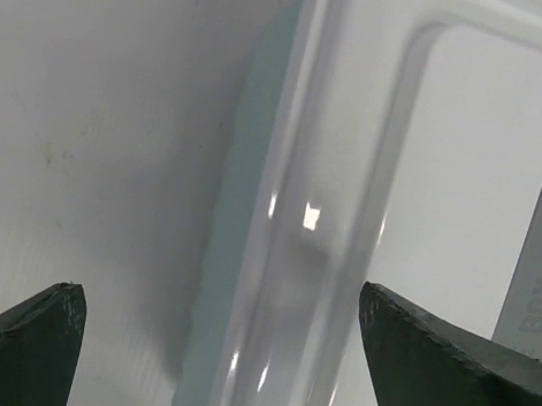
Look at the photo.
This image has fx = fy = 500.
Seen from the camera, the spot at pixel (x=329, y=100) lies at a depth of 15 centimetres.
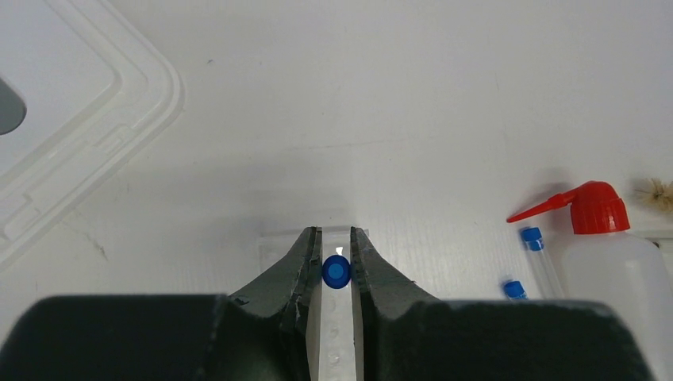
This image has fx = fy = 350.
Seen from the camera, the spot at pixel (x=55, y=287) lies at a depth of 24 centimetres.
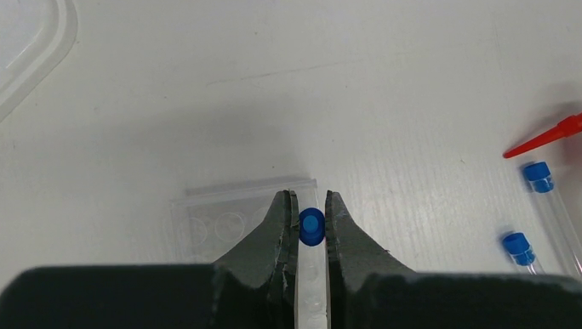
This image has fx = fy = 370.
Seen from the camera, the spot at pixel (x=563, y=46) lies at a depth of 22 centimetres.
